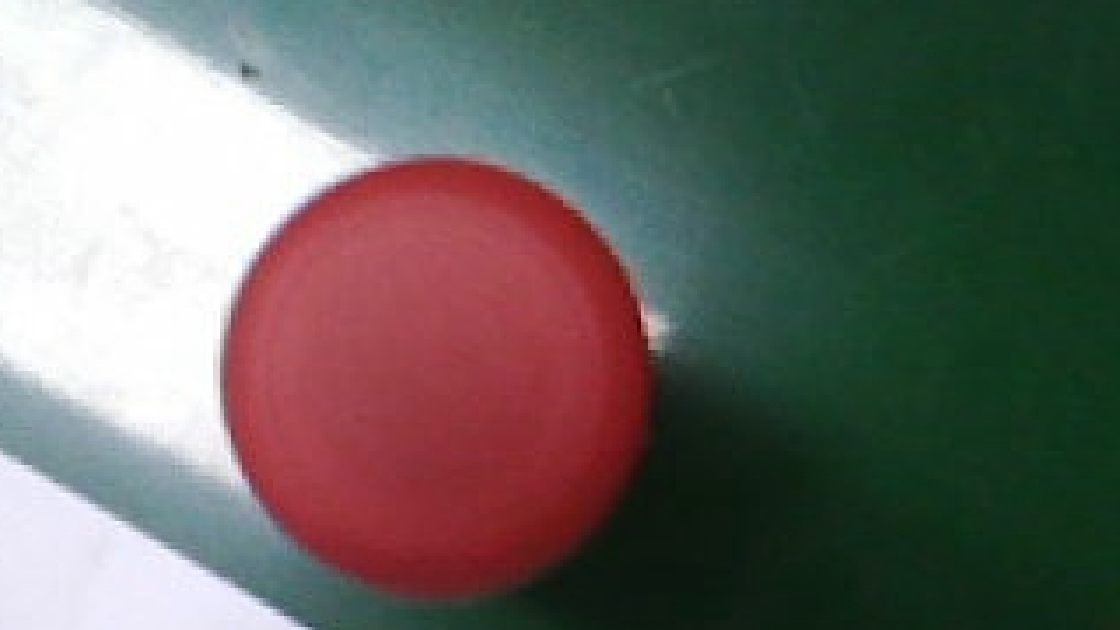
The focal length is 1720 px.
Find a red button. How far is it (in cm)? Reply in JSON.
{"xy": [442, 379], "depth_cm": 13.9}
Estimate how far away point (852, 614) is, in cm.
22.0
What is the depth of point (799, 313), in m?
0.22
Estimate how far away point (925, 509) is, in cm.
22.0
